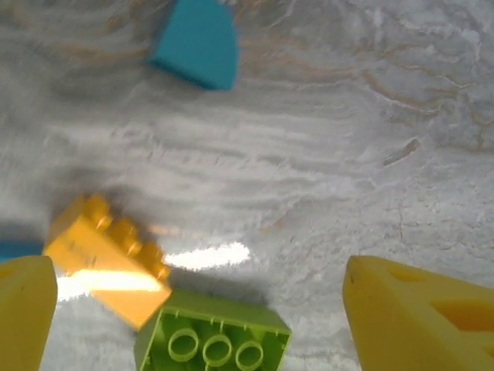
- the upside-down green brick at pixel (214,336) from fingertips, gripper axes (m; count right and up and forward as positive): [0.007, -0.083, 0.047]
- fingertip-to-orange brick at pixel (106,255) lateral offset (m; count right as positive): -0.034
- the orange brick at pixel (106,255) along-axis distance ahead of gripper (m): 0.041
